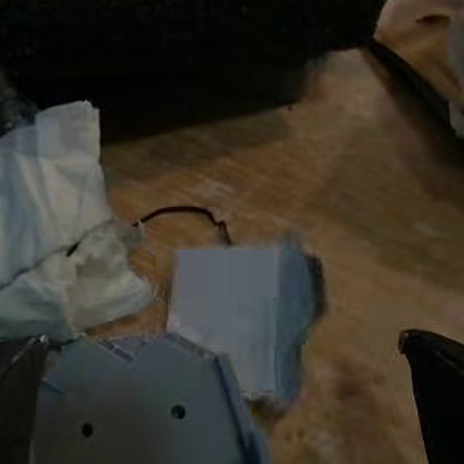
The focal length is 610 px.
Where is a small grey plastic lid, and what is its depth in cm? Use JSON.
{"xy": [136, 439], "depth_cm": 10.5}
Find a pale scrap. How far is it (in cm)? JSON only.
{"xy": [238, 308], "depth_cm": 13.6}
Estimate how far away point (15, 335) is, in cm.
11.7
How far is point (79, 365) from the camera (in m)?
0.118
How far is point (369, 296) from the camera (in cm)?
15.7
